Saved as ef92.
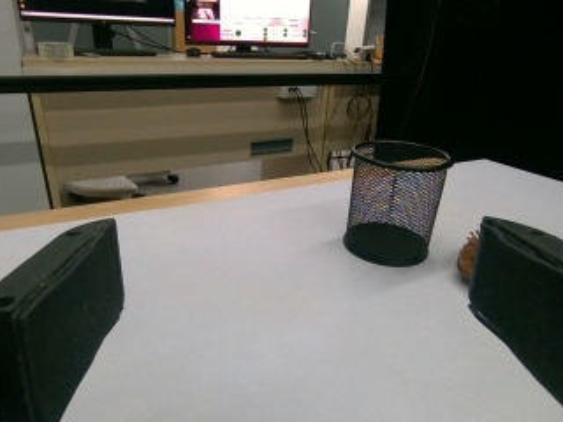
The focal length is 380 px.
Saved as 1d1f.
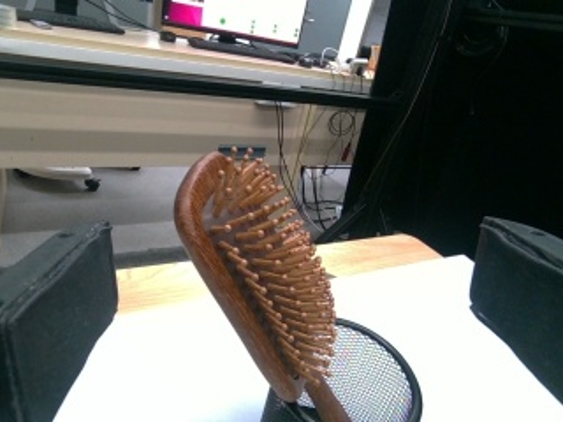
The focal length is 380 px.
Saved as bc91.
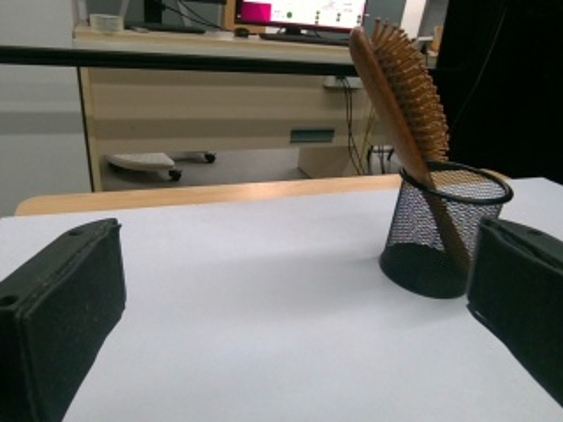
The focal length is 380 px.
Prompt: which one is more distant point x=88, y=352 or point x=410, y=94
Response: point x=410, y=94

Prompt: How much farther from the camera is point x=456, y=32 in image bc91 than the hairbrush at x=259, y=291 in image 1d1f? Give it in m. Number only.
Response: 1.228

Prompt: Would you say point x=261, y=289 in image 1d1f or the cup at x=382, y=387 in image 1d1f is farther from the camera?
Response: cup at x=382, y=387 in image 1d1f

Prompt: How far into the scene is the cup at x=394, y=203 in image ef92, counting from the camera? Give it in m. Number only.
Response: 0.337

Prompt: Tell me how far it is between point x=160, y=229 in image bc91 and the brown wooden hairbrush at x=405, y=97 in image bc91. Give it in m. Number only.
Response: 0.261

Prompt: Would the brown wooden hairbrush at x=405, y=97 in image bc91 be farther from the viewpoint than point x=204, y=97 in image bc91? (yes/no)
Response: No

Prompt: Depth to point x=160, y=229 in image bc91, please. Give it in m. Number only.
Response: 0.391

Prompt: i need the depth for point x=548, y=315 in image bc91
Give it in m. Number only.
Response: 0.076

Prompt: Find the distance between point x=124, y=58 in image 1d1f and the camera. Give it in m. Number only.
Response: 1.135

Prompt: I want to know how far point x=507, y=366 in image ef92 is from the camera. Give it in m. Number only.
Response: 0.256

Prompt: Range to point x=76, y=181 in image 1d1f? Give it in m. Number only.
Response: 1.785

